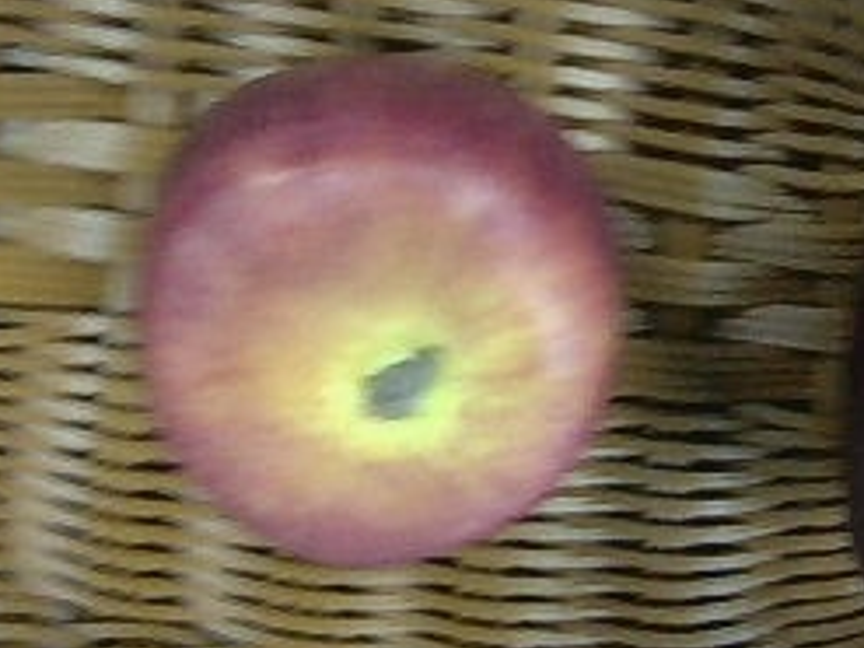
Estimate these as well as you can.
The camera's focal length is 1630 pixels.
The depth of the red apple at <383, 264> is 8.5 in.
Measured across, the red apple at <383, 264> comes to 2.6 in.
